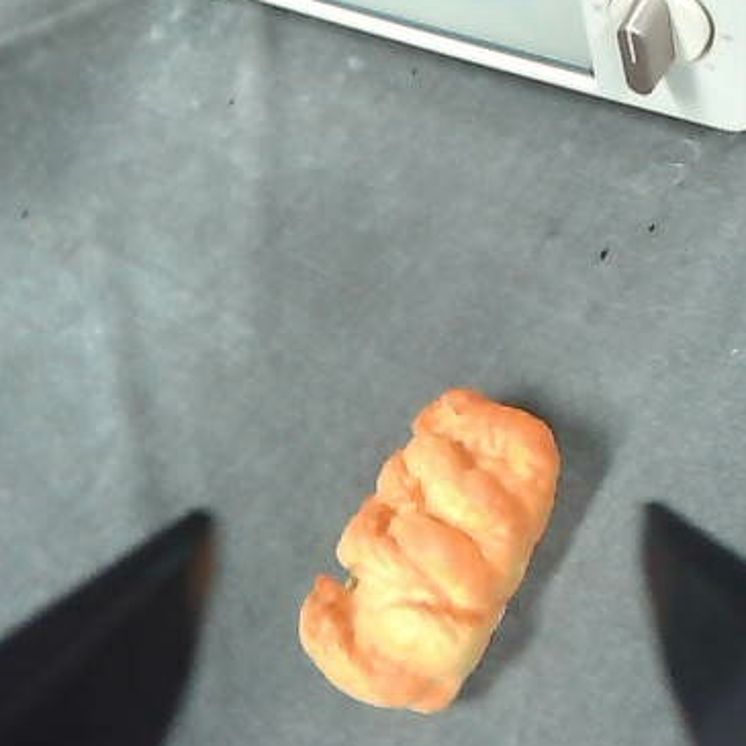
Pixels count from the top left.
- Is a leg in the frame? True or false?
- False
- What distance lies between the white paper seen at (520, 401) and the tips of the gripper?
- I can't find the white paper in this picture.
- Can the camera see the bread right now? True or false?
- True
